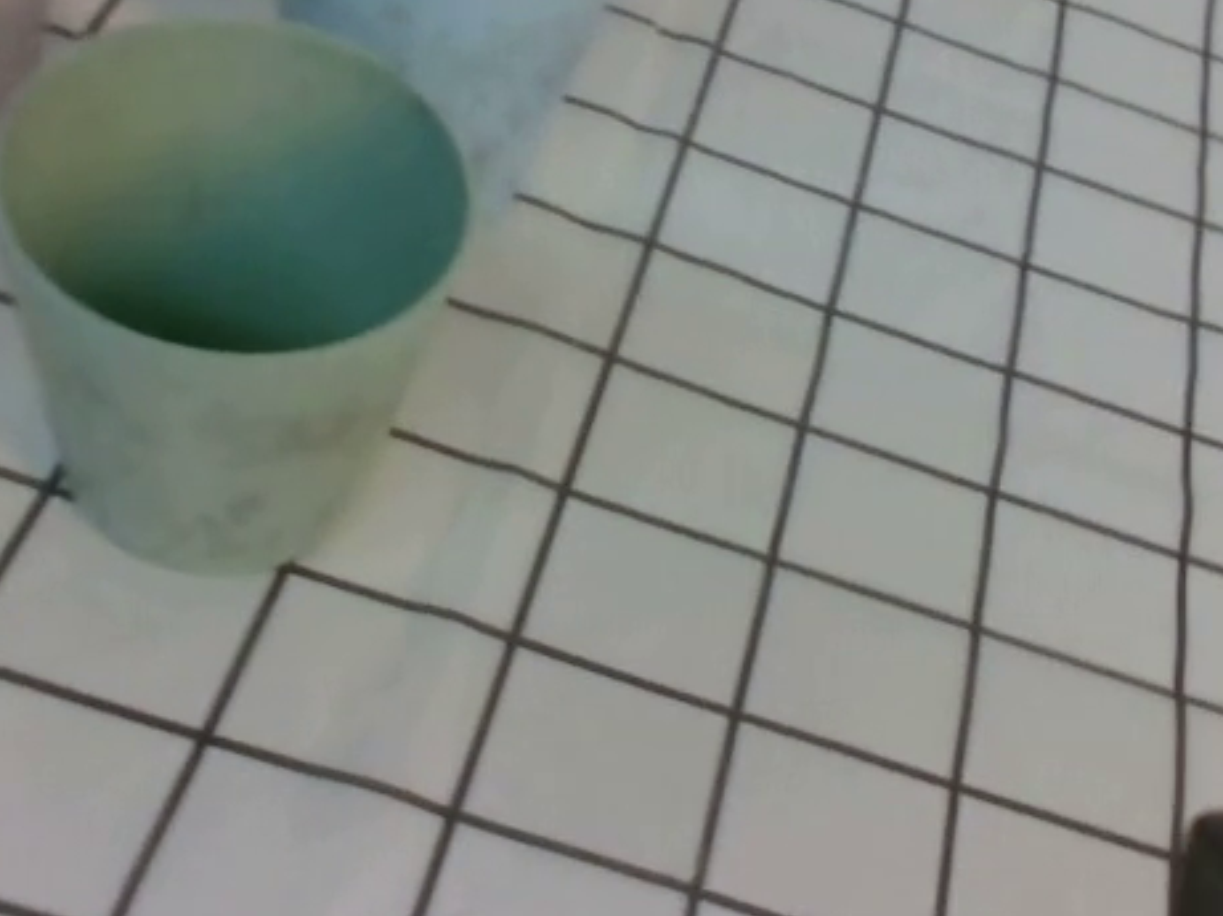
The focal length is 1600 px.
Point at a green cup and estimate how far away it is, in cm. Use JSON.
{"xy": [224, 293], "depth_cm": 32.4}
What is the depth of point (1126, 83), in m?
0.48
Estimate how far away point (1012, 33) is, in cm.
48.2
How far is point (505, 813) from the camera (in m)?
0.30
